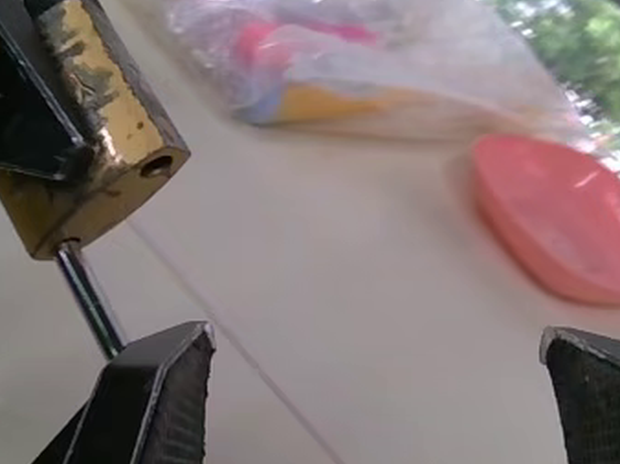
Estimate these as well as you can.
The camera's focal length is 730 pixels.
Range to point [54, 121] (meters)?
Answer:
0.083
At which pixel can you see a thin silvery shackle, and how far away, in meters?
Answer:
[92, 294], 0.099 m
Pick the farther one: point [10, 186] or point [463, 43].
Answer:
point [463, 43]
